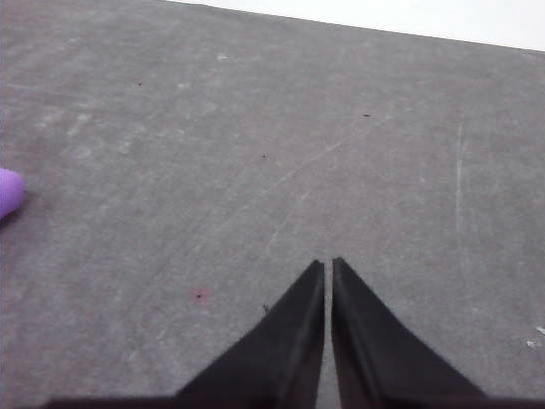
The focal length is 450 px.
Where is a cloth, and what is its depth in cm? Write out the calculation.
Location: (5, 195)
Endpoints: (11, 170), (11, 213)
Apparent size = 213 - 170 = 43 px
Physical size ≈ 2.6 cm
Distance = focal length × physical size / apparent size = 450 × 2.6 / 43 = 27.2 cm
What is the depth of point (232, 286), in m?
0.257
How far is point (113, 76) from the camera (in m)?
0.459
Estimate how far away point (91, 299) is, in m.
0.240
